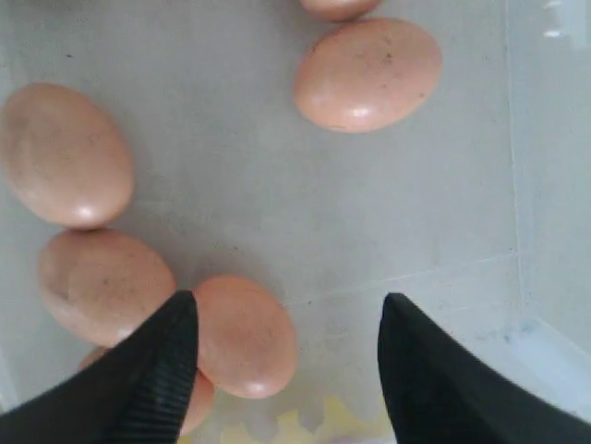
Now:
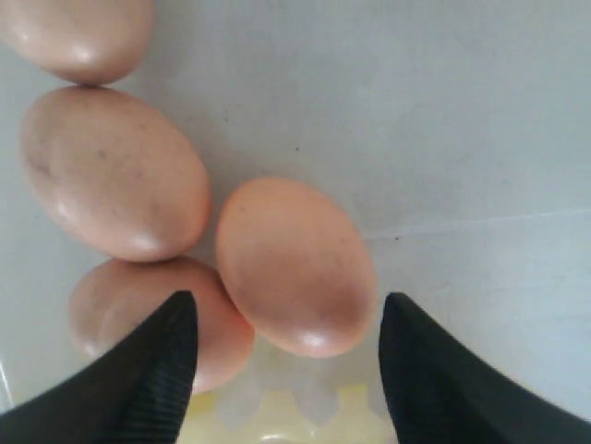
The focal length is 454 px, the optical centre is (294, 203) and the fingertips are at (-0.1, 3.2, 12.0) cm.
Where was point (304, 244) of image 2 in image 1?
[247, 323]
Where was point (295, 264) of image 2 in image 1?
[242, 337]
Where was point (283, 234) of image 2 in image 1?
[233, 318]
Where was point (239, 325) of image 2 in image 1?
[203, 385]
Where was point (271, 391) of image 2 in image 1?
[228, 426]
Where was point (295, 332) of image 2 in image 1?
[243, 383]
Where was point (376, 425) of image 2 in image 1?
[308, 438]
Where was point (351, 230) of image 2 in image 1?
[277, 307]
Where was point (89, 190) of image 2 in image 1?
[97, 306]
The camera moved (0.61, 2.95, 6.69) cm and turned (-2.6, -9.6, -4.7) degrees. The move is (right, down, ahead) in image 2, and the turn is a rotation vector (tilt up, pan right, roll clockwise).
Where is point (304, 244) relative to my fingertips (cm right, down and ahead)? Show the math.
Match in image 1: (247, 323)
Lens distortion: small
With the camera's turn undone = (247, 323) rotated by (2.6, 9.6, 4.7) degrees = (315, 300)
Shift in y = 300 − 244 = 56 px
Pixels from centre = 300 − 203 = 97 px
Depth = (focal length × move down − pixels from centre × move ahead) ÷ shift = (454 × 2.95 − 97 × 6.69) ÷ 56 = (1339.3 − 648.93) ÷ 56 = 690.37 ÷ 56 = 12.3 cm
Right of the camera = (x − centre x) × depth ÷ focal length = (304 − 294) × 12.3 ÷ 454 = 0.3 cm
Down from the camera = (y − centre y) × depth ÷ focal length = (244 − 203) × 12.3 ÷ 454 = 1.1 cm
Offset = (right, down, depth) − fingertips = (0.3, 1.1, 12.3) − (-0.1, 3.2, 12.0) = (0.4, -2.1, 0.3) cm
Would the fingertips close on that exact spot? no
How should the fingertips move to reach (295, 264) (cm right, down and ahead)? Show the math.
Match in image 1: (242, 337)
Lens distortion: small
With the camera's turn undone = (242, 337) rotated by (2.6, 9.6, 4.7) degrees = (309, 313)
Shift in y = 313 − 264 = 49 px
Pixels from centre = 313 − 203 = 110 px
Depth = (focal length × move down − pixels from centre × move ahead) ÷ shift = (454 × 2.95 − 110 × 6.69) ÷ 49 = (1339.3 − 735.9) ÷ 49 = 603.4 ÷ 49 = 12.3 cm
Right of the camera = (x − centre x) × depth ÷ focal length = (295 − 294) × 12.3 ÷ 454 = 0.0 cm
Down from the camera = (y − centre y) × depth ÷ focal length = (264 − 203) × 12.3 ÷ 454 = 1.7 cm
Offset = (right, down, depth) − fingertips = (0.0, 1.7, 12.3) − (-0.1, 3.2, 12.0) = (0.1, -1.5, 0.3) cm
Would the fingertips close on that exact spot? maybe
